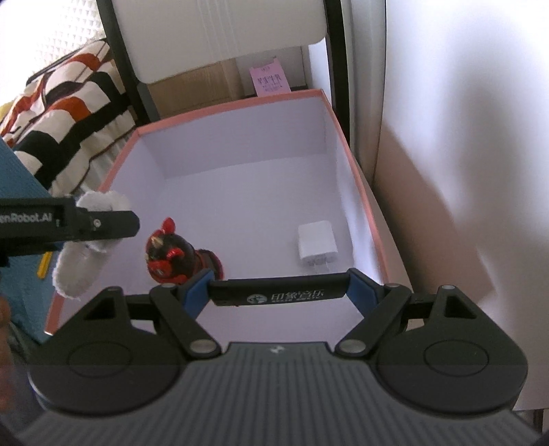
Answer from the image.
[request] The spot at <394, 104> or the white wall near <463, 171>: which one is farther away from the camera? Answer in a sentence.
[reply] Between the spot at <394, 104> and the white wall near <463, 171>, the one lying at greater depth is the spot at <394, 104>.
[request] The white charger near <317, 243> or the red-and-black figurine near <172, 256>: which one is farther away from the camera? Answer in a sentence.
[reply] Between the white charger near <317, 243> and the red-and-black figurine near <172, 256>, the one lying at greater depth is the white charger.
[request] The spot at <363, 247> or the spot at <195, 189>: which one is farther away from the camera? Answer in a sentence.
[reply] Between the spot at <363, 247> and the spot at <195, 189>, the one lying at greater depth is the spot at <195, 189>.
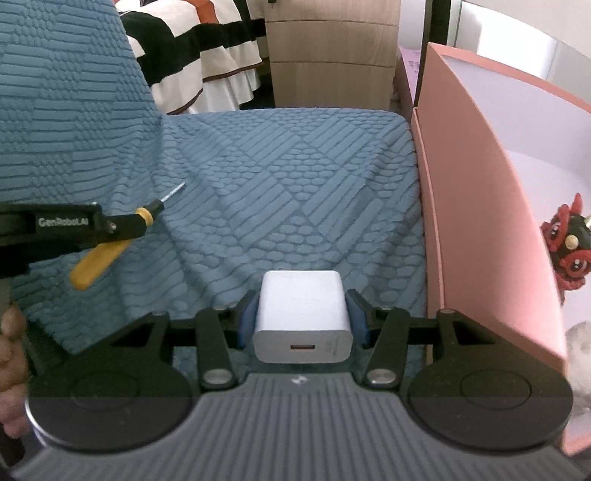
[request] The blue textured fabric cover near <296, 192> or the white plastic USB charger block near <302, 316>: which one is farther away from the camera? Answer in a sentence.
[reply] Between the blue textured fabric cover near <296, 192> and the white plastic USB charger block near <302, 316>, the one lying at greater depth is the blue textured fabric cover.
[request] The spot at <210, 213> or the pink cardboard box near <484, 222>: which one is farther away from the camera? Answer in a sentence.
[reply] Between the spot at <210, 213> and the pink cardboard box near <484, 222>, the one lying at greater depth is the spot at <210, 213>.
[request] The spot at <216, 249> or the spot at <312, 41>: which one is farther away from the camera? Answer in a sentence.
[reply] Between the spot at <216, 249> and the spot at <312, 41>, the one lying at greater depth is the spot at <312, 41>.
